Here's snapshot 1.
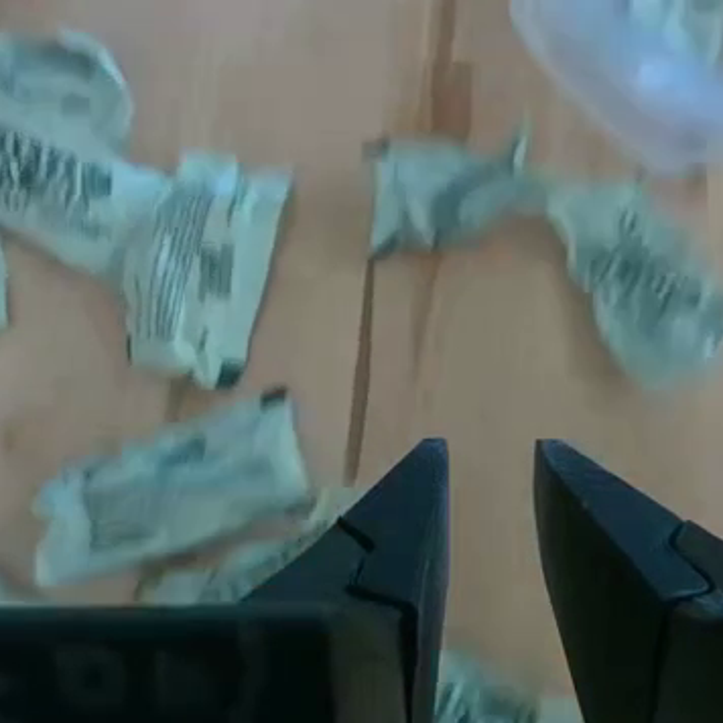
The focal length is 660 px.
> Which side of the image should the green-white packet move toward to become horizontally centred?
right
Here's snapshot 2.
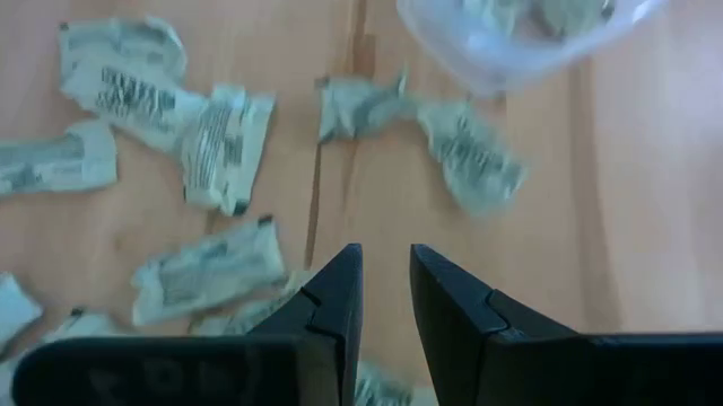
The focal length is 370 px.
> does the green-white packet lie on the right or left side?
left
